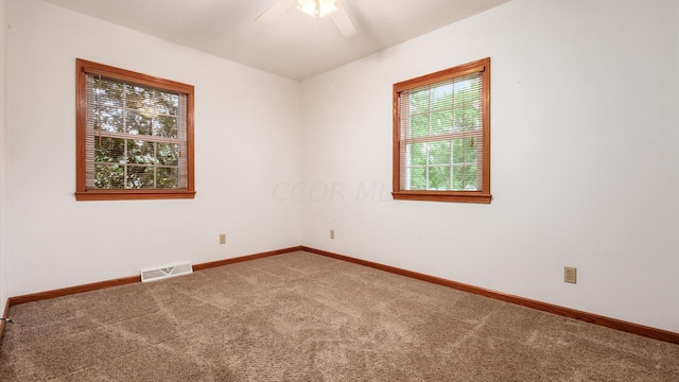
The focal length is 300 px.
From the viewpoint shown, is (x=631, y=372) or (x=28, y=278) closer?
(x=631, y=372)

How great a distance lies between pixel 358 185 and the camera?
145 inches

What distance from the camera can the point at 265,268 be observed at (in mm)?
3439

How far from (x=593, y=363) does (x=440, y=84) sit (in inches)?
94.4

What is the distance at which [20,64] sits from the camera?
2.39 m

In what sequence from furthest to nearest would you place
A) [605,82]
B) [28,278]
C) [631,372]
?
1. [28,278]
2. [605,82]
3. [631,372]

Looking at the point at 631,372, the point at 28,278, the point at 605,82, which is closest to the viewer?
the point at 631,372

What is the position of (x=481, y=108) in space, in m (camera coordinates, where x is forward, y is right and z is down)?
(2.64, 1.25, -0.73)

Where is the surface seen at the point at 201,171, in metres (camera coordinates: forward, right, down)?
(3.43, -1.59, -0.23)

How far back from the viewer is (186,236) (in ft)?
10.9

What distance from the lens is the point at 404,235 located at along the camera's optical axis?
3.21m

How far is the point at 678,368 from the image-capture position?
158 centimetres

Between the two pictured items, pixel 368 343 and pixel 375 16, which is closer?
pixel 368 343

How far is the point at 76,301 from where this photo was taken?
95.7 inches

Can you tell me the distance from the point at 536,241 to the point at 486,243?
38 cm

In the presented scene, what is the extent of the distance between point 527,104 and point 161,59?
350 centimetres

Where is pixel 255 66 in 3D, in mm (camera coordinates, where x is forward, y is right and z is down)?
(3830, -1081, -1598)

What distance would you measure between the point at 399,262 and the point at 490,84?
1.94m

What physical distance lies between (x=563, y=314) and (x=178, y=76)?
416 centimetres

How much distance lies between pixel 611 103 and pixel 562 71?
40cm

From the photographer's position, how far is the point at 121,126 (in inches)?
114

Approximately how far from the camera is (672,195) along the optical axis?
1.84m
